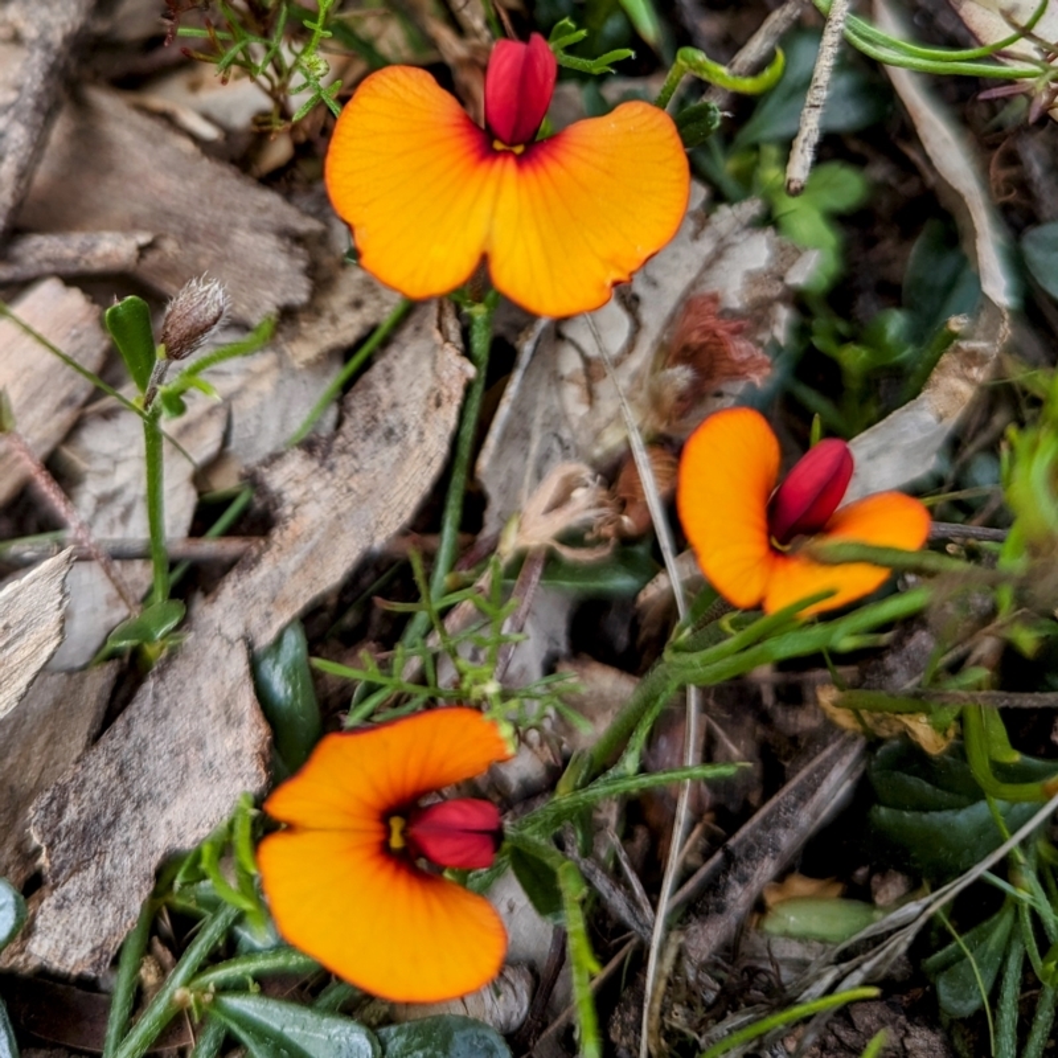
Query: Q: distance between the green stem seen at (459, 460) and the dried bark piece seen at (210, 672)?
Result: 0.7 inches
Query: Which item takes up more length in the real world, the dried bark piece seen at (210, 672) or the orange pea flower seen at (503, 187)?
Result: the dried bark piece
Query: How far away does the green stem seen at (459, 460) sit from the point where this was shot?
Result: 3.7 inches
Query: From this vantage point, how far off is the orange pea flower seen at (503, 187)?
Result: 3.3 inches
